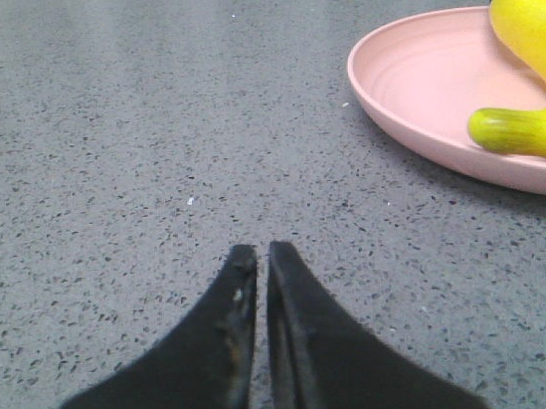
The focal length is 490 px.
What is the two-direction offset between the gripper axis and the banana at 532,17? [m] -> 0.155 m to the right and 0.051 m up
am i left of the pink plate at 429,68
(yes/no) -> yes
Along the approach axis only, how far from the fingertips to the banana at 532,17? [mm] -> 188 mm
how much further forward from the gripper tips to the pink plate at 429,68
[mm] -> 219 mm
